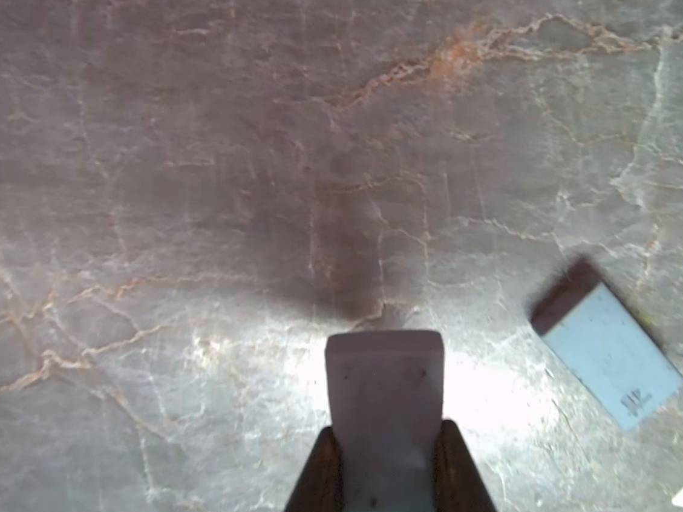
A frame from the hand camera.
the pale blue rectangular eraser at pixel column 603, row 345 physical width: 2.4cm
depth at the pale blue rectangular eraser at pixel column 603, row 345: 12.6cm
